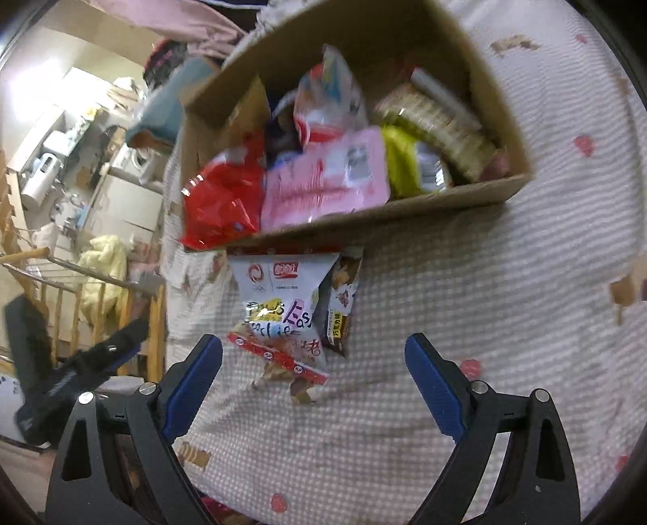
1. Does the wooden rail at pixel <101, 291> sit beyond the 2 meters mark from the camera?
no
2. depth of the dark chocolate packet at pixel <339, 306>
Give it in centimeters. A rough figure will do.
around 19 centimeters
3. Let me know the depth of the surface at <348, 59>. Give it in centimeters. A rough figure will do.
around 19 centimeters
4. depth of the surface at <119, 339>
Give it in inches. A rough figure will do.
around 5 inches
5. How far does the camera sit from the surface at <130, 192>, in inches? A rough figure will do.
around 79 inches
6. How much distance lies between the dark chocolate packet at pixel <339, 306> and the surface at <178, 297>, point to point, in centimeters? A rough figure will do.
around 35 centimeters
